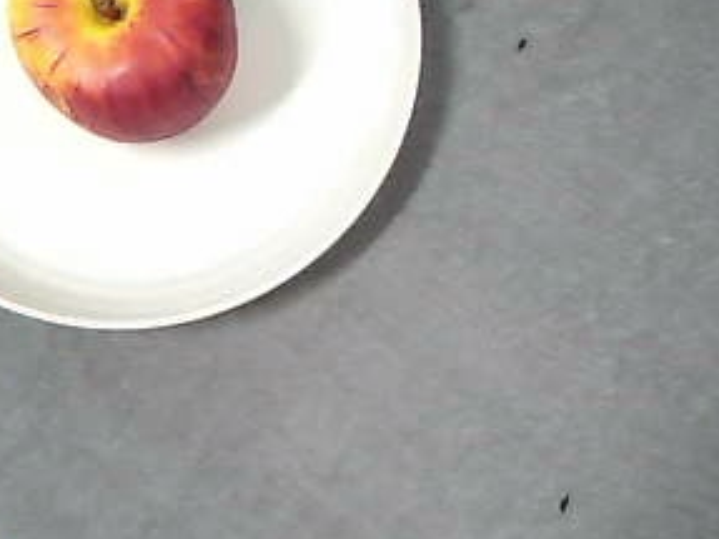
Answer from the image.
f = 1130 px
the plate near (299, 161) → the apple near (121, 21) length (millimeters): 79
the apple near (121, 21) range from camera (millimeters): 349
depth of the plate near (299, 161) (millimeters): 396
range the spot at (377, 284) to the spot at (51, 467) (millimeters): 128
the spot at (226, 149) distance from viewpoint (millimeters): 398
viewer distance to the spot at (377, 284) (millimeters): 395
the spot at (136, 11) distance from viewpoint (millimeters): 348
